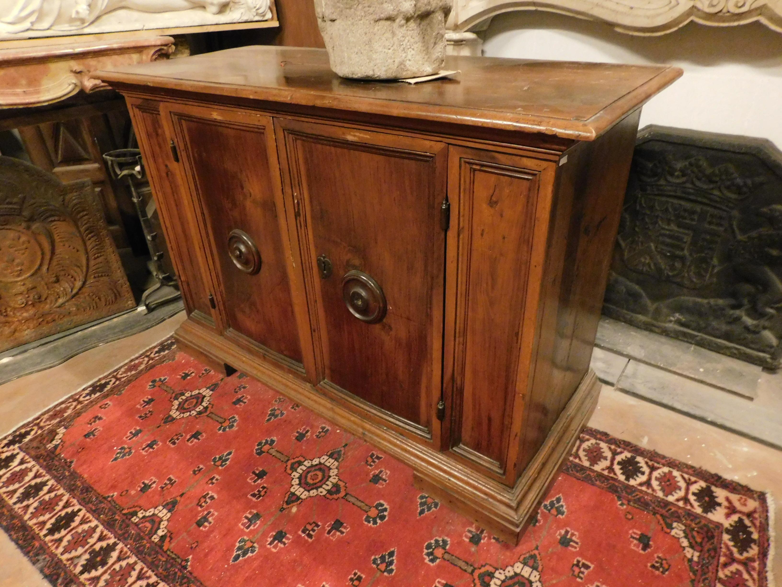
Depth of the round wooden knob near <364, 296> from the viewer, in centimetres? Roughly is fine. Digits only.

146

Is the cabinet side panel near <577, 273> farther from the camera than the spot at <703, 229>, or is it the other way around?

spot at <703, 229>

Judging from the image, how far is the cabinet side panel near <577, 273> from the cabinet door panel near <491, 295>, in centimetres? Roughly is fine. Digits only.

25

